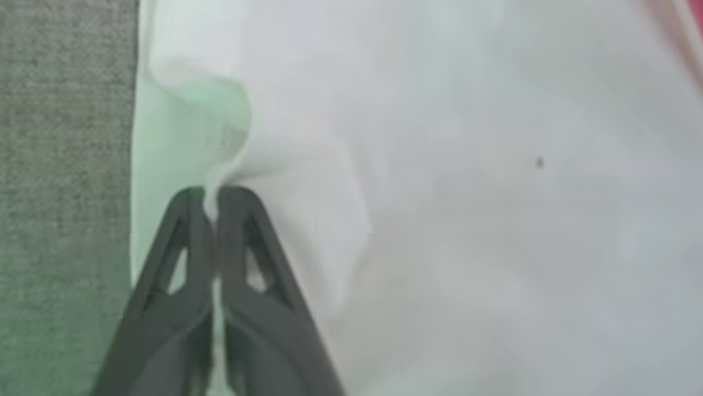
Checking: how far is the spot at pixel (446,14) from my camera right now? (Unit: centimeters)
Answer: 13.2
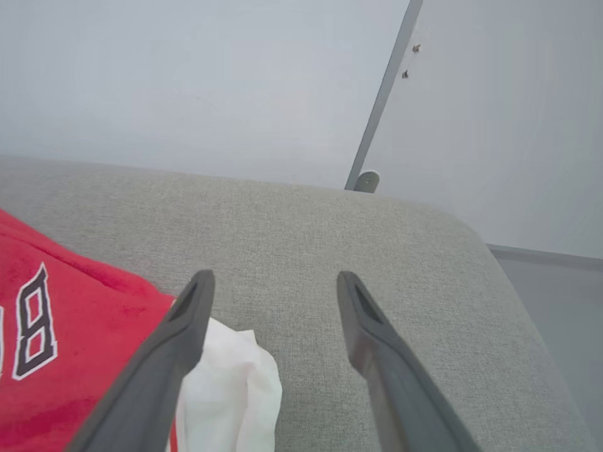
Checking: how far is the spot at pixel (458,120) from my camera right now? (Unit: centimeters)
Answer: 54.7
